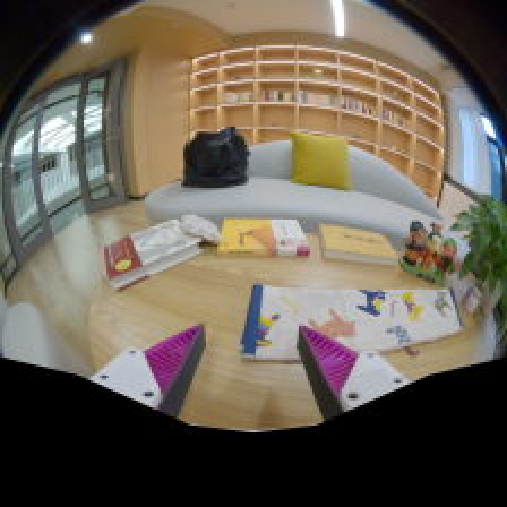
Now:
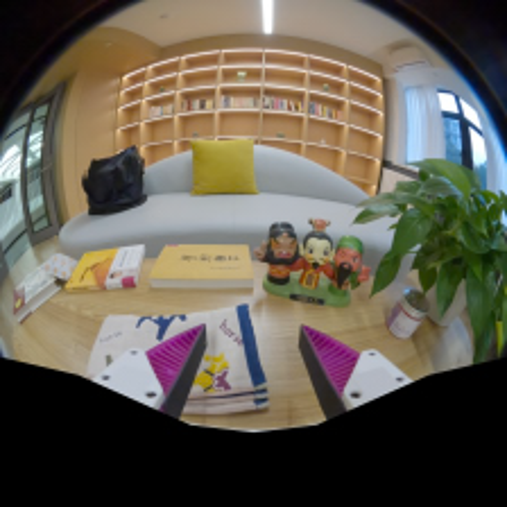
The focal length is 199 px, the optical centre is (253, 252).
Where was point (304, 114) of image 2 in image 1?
[378, 118]
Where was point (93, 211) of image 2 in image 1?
[192, 184]
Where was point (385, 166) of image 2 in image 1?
[446, 179]
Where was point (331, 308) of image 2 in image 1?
[437, 286]
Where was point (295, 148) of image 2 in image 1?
[369, 150]
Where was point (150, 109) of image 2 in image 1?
[226, 95]
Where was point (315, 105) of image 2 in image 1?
[386, 111]
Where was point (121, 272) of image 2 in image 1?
[291, 241]
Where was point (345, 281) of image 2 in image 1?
[446, 268]
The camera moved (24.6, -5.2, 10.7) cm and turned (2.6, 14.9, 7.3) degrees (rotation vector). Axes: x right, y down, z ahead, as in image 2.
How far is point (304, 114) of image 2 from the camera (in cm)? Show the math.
Match in image 1: (378, 118)
Lens distortion: too large to triangulate
Depth ≈ 198.9 cm
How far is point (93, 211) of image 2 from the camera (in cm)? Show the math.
Match in image 1: (192, 184)
Lens distortion: too large to triangulate
Depth ≈ 79.7 cm
